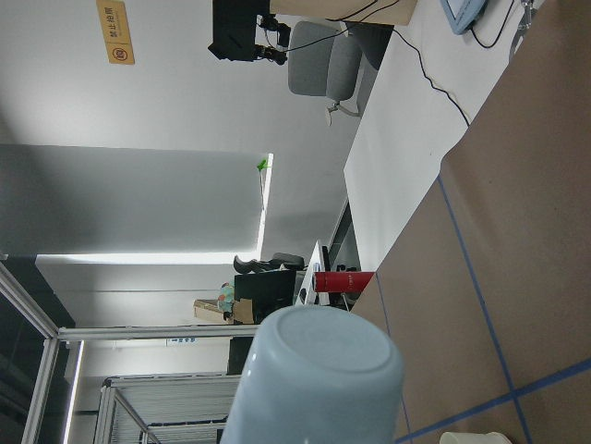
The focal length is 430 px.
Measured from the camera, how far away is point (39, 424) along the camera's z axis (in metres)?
1.173

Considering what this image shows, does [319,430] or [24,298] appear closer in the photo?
[319,430]

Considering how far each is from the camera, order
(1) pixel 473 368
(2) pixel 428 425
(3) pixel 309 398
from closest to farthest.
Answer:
(3) pixel 309 398 < (1) pixel 473 368 < (2) pixel 428 425

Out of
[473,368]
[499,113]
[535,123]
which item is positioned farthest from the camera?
[473,368]

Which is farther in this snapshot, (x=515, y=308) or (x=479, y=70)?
(x=479, y=70)

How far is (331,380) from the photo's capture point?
0.445 feet

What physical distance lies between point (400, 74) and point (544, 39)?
2.426 ft

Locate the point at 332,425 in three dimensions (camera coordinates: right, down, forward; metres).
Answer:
(0.012, 0.067, 0.139)

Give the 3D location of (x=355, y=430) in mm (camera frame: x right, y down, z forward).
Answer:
(20, 70, 142)

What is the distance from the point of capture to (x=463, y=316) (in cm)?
72.9

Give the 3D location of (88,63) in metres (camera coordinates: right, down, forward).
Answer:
(-1.293, -0.974, 2.644)

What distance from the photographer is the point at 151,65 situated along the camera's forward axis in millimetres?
2694

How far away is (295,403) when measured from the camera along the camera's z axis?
13.8 cm

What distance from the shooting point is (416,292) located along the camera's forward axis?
90.9 centimetres

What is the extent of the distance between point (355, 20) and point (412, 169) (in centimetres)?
44.2

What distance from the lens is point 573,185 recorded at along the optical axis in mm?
498

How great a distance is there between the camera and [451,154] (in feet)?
2.510

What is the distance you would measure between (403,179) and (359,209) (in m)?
0.392

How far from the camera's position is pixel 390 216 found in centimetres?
131.8

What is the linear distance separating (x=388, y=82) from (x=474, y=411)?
988 millimetres

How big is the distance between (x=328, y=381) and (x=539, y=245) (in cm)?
51.5

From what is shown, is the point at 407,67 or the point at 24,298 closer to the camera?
the point at 24,298

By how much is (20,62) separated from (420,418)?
2938mm
